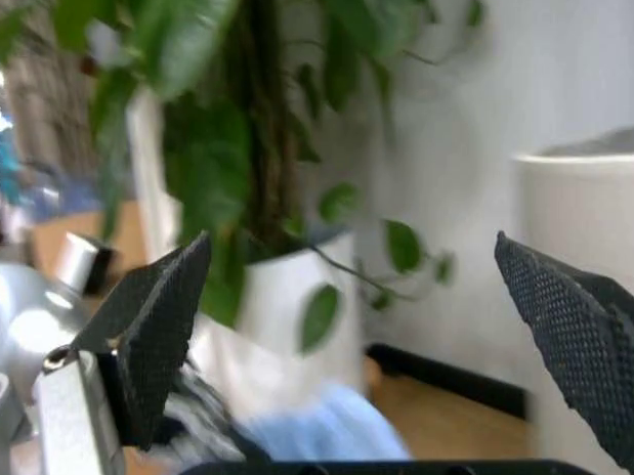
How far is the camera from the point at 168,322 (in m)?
0.089

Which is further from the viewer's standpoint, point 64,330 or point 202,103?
point 202,103

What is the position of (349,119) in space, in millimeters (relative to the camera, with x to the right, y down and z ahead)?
(104, -279, 1036)

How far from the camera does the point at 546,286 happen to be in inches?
3.74

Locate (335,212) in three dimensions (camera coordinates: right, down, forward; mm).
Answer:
(33, -33, 583)

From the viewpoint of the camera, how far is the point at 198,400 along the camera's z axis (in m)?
0.291

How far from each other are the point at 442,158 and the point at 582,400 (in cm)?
81.3

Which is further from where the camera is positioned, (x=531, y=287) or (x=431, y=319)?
(x=431, y=319)

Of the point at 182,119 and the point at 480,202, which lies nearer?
the point at 182,119

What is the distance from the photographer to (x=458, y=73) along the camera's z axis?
768 mm

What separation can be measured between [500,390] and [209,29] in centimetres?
86.3

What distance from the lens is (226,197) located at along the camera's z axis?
0.489 metres

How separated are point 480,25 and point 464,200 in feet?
0.972

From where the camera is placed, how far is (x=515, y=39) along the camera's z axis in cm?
67.1

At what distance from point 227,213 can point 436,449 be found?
0.628 meters

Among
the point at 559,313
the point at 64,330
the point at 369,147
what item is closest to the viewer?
the point at 559,313

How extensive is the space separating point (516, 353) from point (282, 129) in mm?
669

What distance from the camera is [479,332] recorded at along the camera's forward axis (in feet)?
2.749

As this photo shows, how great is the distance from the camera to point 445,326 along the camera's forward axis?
91.3 cm

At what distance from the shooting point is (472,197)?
2.611 ft

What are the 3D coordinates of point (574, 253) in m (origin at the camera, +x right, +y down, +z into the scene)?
(0.193, 0.009, 0.243)

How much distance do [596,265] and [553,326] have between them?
0.183 meters

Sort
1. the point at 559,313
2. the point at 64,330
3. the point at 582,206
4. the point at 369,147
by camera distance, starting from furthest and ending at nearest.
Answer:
the point at 369,147 → the point at 64,330 → the point at 582,206 → the point at 559,313
